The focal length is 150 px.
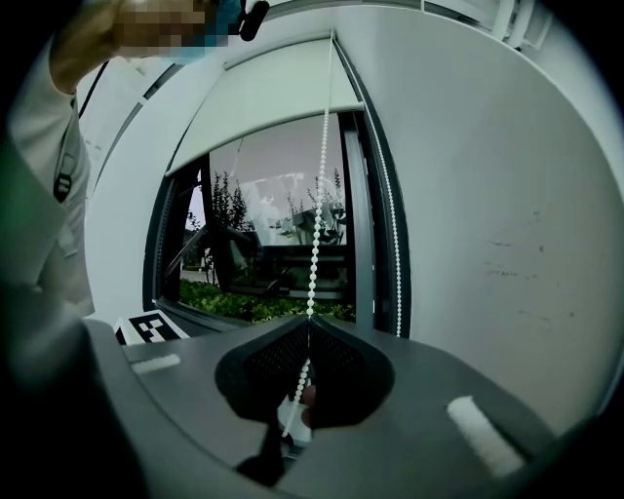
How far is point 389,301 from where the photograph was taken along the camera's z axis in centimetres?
20.8

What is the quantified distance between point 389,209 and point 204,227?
70.8 cm

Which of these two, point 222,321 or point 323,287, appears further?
point 323,287

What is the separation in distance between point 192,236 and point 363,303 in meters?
0.686

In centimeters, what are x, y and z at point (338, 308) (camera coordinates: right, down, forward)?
(11.9, 30.2, 68.1)

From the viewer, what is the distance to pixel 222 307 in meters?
0.701

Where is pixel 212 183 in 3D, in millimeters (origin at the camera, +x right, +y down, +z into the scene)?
(-452, -278, 548)

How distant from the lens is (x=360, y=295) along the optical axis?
24.6 centimetres

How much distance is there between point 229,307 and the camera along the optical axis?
0.714m

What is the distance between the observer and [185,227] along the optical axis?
498mm

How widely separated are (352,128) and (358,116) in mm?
44

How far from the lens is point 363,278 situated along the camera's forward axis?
24.9 cm

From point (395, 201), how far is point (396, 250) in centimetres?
8.2

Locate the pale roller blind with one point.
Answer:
(262, 102)

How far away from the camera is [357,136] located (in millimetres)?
293

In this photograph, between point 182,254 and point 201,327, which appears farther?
point 182,254

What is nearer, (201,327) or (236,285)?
(201,327)

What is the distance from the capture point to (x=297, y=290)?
612 mm
